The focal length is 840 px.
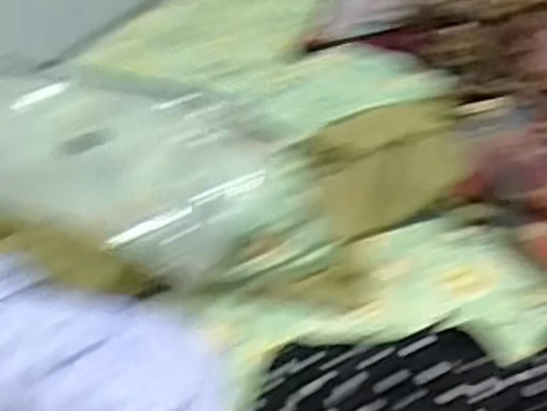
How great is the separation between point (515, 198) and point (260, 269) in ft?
0.93

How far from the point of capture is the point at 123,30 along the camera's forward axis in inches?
51.00

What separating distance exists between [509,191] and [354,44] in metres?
0.34

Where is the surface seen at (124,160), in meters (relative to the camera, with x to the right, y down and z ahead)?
(-0.141, -0.043, 0.808)

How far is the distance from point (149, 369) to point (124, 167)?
21.7 centimetres

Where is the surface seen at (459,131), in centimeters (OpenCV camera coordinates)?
(20.6, -8.2, 91.7)

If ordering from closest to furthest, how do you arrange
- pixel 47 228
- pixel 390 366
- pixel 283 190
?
pixel 390 366 < pixel 47 228 < pixel 283 190

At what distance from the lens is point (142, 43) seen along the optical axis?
1298 mm

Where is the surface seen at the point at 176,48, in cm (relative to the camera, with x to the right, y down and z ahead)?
(-14.9, -24.3, 130.5)

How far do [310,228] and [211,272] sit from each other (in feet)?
0.36

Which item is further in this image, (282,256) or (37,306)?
(282,256)

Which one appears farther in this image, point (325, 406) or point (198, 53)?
point (198, 53)

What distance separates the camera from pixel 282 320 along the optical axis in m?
0.78

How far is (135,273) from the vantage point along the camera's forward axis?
0.74m

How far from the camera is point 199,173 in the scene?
0.82 m

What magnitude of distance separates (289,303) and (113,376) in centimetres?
19.9

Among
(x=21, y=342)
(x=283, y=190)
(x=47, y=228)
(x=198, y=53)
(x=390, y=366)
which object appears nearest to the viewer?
(x=390, y=366)

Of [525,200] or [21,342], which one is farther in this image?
[525,200]

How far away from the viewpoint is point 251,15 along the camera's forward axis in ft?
4.53

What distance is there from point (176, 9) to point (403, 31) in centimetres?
42.7

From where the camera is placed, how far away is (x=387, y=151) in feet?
2.94

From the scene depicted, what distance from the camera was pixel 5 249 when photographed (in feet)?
2.41

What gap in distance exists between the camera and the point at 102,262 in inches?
28.75
